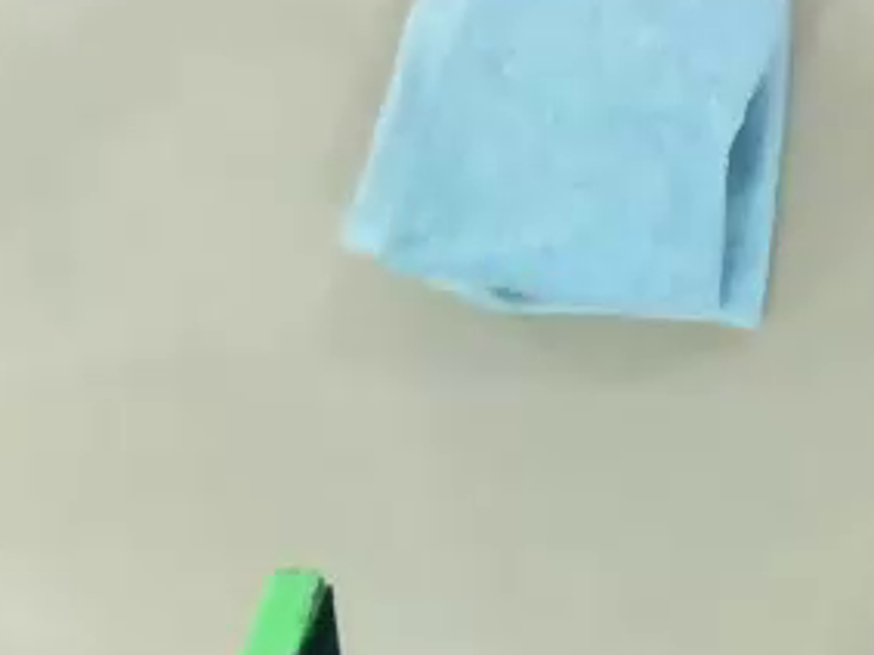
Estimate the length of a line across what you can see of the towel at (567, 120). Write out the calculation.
True size ≈ 18.9 cm
Endpoints: (392, 82), (775, 167)
Apparent size = √((775 − 392)² + (167 − 82)²) = 392 px
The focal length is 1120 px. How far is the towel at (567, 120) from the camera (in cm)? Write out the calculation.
Depth = focal length × true size ÷ apparent size = 1120 × 18.9 ÷ 392 = 54.0 cm
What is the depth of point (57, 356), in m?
0.613
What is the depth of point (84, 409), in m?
0.610
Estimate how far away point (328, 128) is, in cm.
58.5
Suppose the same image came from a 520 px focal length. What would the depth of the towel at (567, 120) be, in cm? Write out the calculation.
Depth = focal length × true size ÷ apparent size = 520 × 18.9 ÷ 392 = 25.1 cm
